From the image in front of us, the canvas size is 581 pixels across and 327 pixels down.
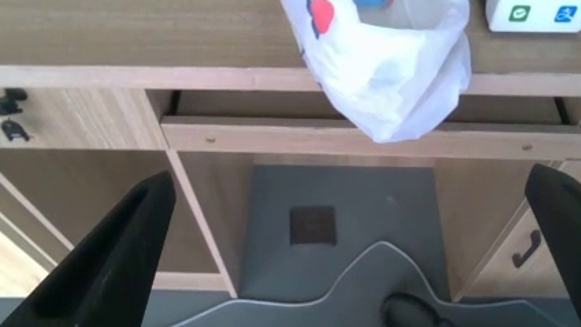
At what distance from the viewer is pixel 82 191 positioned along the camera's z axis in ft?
2.893

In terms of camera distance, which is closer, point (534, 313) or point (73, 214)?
point (73, 214)

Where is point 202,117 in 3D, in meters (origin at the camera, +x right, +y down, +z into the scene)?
(-0.105, -0.053, 0.550)

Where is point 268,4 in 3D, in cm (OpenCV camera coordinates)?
(-2.4, -17.2, 51.5)

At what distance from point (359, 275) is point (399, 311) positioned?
0.122m

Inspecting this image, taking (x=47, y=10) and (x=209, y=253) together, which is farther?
(x=209, y=253)

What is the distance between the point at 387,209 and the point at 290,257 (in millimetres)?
279

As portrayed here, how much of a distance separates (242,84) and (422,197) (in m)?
0.822

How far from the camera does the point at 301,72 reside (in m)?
0.456

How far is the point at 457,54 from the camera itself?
0.420 meters

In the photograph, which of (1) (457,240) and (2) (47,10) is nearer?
(2) (47,10)

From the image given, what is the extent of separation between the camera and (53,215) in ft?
2.576

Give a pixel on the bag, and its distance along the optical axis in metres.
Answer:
(389, 58), 0.343 metres

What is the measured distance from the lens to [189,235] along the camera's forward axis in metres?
0.998

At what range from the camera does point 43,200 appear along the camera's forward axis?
0.760 metres

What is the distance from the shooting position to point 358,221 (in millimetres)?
1136

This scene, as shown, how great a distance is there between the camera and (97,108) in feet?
1.714

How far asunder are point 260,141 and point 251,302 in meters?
0.579
